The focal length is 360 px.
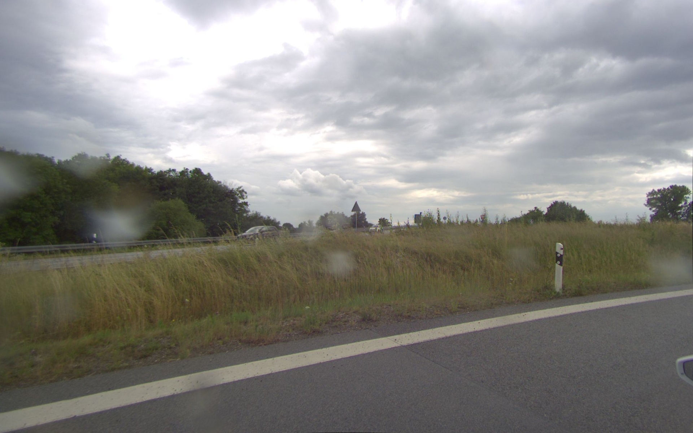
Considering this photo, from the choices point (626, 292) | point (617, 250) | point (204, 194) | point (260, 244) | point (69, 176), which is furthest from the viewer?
point (204, 194)

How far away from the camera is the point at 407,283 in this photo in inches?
390

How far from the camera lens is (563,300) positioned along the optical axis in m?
7.42

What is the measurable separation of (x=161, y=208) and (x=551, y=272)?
4562cm

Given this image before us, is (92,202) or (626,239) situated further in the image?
(92,202)

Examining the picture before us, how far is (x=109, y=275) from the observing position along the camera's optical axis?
737 cm

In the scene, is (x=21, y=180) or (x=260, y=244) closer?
(x=260, y=244)

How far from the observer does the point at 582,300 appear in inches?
256

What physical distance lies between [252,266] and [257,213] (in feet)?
227

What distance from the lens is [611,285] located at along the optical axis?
8.21 meters

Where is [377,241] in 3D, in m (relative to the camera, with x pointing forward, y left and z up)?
(12.20, -0.98, -0.73)

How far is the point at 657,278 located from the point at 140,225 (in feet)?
152

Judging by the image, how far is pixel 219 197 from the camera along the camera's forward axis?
78502 millimetres

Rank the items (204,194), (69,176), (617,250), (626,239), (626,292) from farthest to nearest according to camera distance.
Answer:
(204,194) → (69,176) → (626,239) → (617,250) → (626,292)

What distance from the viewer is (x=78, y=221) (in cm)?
3350

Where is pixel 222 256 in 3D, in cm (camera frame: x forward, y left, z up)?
(923, 328, -92)

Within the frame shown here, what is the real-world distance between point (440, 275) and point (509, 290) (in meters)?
3.16

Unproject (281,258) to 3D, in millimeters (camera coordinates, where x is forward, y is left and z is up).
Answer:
(9018, 1710, -963)

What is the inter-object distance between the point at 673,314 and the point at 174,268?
31.2 feet

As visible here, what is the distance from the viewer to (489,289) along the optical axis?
313 inches

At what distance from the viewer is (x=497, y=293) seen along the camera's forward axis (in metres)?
7.22

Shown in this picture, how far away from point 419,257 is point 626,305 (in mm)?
5968
